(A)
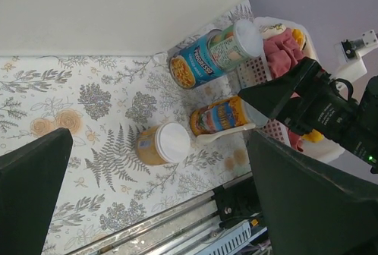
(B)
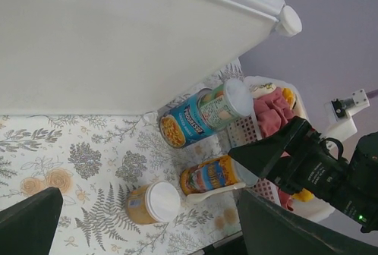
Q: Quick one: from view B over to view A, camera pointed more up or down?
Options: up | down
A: down
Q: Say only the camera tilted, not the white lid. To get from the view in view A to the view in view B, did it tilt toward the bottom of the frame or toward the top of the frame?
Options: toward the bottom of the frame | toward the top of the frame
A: toward the top of the frame
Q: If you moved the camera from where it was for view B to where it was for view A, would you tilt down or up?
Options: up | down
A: down
